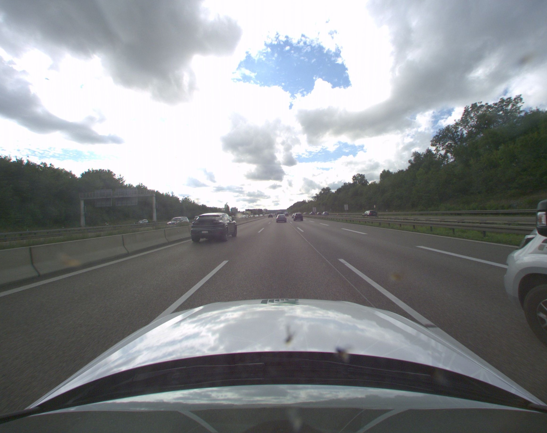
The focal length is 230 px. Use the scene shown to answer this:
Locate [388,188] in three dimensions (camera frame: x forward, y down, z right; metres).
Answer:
(62.03, -7.48, 31.41)

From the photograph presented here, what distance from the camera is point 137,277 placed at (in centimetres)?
585

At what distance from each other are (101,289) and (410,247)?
9.84 metres

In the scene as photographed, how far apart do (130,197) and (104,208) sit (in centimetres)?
2076

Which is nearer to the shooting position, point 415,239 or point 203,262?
point 203,262

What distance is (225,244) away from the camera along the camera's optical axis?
11634mm

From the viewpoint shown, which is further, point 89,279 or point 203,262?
point 203,262

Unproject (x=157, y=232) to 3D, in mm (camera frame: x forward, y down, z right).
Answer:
(12473, 830, -6173)

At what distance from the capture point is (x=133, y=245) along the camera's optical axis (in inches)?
408

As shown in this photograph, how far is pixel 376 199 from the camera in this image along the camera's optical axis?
64.5 metres

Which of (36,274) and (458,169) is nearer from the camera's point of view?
(36,274)

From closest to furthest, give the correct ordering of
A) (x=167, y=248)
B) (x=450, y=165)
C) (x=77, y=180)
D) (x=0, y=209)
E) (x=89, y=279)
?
1. (x=89, y=279)
2. (x=167, y=248)
3. (x=450, y=165)
4. (x=0, y=209)
5. (x=77, y=180)

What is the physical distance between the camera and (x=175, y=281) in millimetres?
5376

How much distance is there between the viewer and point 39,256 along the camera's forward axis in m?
6.38

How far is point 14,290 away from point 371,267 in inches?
324

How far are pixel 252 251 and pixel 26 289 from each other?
6282 mm

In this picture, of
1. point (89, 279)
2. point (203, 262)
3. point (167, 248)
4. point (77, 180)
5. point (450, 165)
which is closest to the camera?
point (89, 279)

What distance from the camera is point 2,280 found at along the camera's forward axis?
214 inches

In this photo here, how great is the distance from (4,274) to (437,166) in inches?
2482

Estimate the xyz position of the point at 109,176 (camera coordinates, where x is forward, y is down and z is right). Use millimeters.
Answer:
(71698, -12112, -50453)

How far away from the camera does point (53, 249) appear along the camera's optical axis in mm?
6795

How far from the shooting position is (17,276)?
5717 millimetres

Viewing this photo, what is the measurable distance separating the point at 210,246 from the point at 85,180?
6772 centimetres
